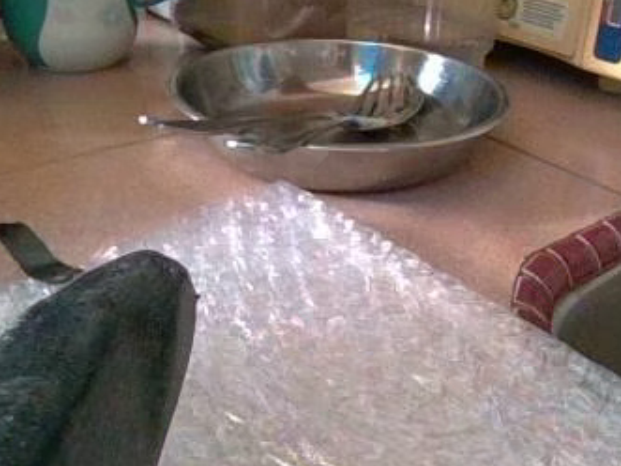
Let me know the depth of the steel bowl at pixel (374, 162). I need it in inches. Just the number.
Answer:
12.3
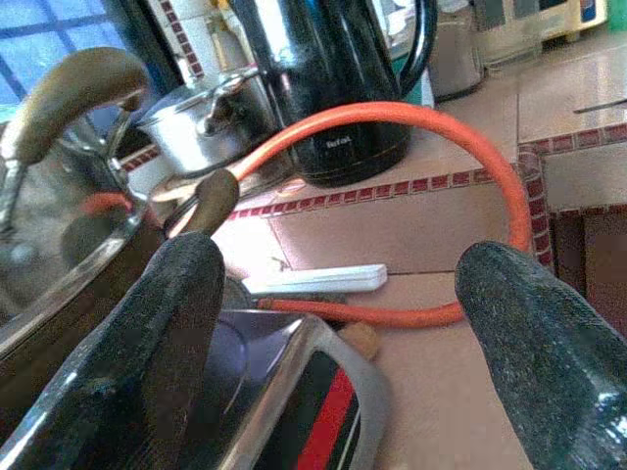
Let me know the depth of the small lidded steel pot at pixel (201, 122). I need it in inches. Just the number.
Answer:
20.5
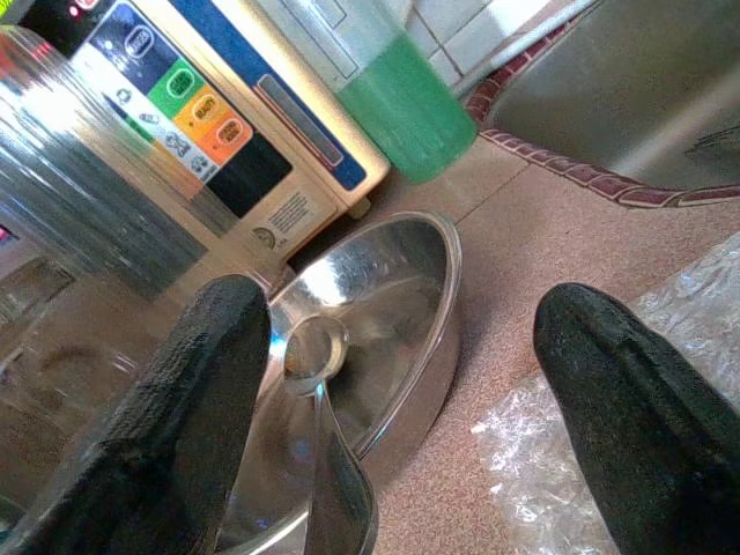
Let me know the depth of the spoon at pixel (316, 368). I need it in inches. Just the number.
Answer:
8.5
